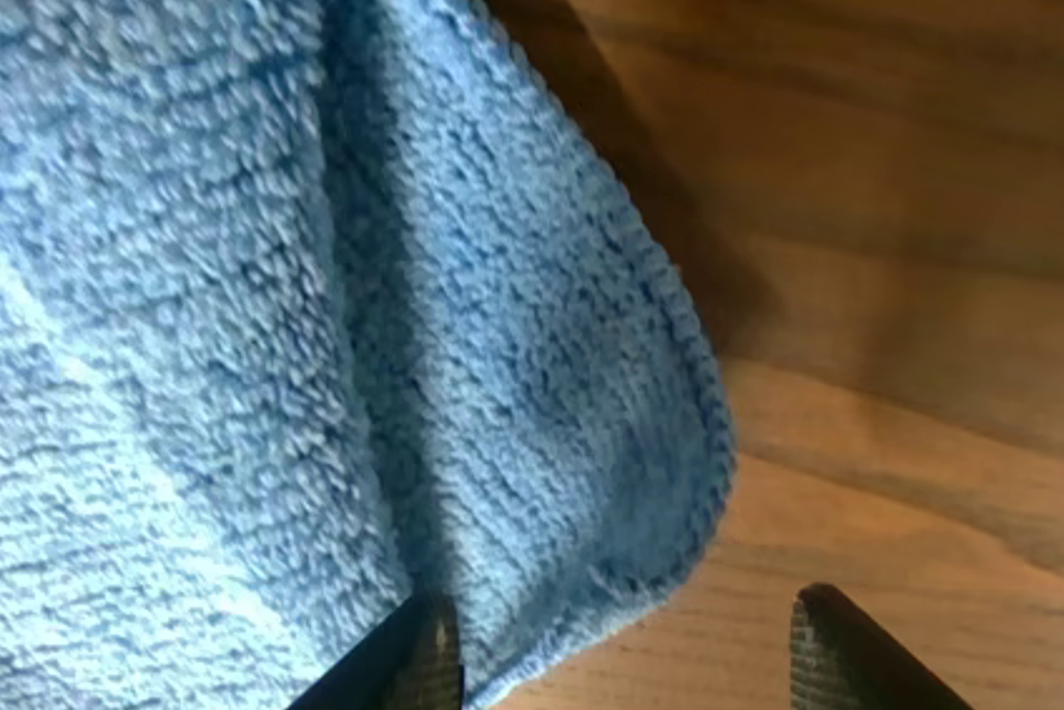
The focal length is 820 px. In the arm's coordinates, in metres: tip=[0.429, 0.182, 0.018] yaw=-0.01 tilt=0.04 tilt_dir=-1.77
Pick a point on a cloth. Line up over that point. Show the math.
Cloth: pixel (267, 370)
Going straight down, the gripper lands at: (614, 567)
Offset right in the image ≈ -0.043 m
Offset up in the image ≈ 0.027 m
Image right, in the arm's axes = (cos(yaw), sin(yaw)) = (cos(-0.01), sin(-0.01)) = (1.000, -0.010)
Image up, in the arm's axes = (-sin(yaw), cos(yaw)) = (0.010, 1.000)
Move = offset right × image right + offset up × image up = -0.043 × (1.000, -0.010) + 0.027 × (0.010, 1.000) = (-0.043, 0.027) m
New position = tip + move = (0.429, 0.182) + (-0.043, 0.027) = (0.386, 0.209) m
Length of the move = √((-0.043)² + 0.027²) = 0.051 m
Already lined up (within 0.02 m)? 0.051 ≥ 0.02, so no
